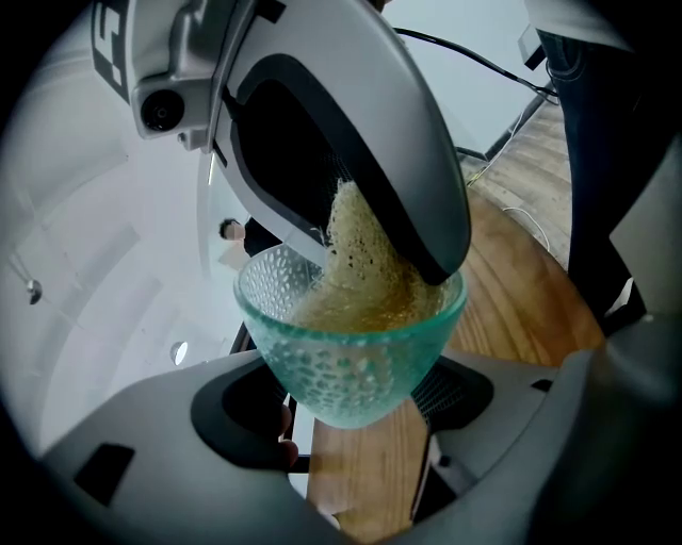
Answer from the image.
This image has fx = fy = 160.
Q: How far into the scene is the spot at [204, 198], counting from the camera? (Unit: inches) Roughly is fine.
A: 57
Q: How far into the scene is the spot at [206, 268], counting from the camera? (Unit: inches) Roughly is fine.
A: 87
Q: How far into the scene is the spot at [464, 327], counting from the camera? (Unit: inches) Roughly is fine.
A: 8
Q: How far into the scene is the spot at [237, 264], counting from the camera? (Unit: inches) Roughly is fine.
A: 122
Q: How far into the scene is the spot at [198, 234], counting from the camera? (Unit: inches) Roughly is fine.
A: 66
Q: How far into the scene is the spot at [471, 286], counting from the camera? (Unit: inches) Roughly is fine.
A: 9
